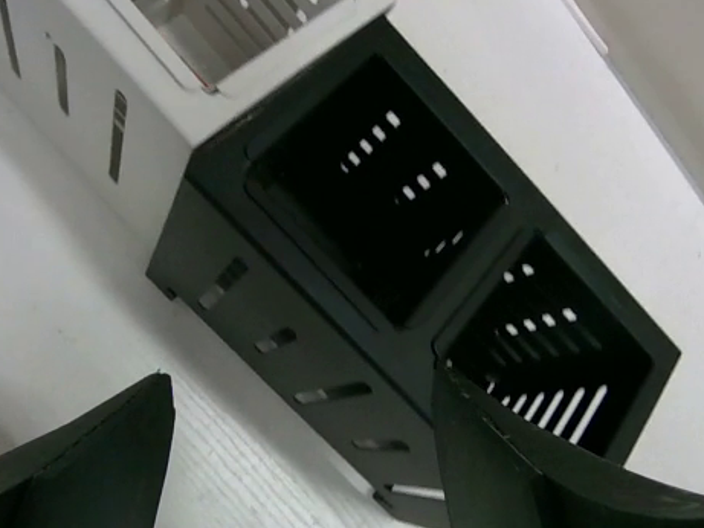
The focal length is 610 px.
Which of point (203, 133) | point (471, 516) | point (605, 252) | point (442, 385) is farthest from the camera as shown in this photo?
point (605, 252)

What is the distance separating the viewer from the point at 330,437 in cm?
28.9

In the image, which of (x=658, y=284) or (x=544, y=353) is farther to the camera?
(x=658, y=284)

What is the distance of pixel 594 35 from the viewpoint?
0.511 m

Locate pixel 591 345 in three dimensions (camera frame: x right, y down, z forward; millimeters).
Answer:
(104, 36, 266)

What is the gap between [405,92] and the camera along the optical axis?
235 millimetres

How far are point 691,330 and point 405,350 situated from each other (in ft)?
1.129

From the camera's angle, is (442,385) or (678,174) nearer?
(442,385)

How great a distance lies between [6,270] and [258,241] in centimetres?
15.7

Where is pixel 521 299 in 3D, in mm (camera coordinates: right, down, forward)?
(76, 17, 275)

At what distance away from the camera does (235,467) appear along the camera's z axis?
0.294 m

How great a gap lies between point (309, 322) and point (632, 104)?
399 millimetres

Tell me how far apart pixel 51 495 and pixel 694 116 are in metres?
0.553

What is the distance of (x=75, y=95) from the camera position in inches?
9.18

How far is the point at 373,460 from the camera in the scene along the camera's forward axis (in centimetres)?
26.9

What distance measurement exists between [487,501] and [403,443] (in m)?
0.134

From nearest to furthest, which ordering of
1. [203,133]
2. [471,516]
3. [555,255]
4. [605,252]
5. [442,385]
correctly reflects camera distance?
[471,516] < [442,385] < [203,133] < [555,255] < [605,252]

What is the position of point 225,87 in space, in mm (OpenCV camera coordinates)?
(-42, -58, 201)

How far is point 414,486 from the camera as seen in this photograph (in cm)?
25.7

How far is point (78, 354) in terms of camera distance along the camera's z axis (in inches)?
10.97

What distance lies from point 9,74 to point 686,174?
0.483 metres

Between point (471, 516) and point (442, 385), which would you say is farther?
point (442, 385)

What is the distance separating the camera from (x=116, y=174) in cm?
26.3
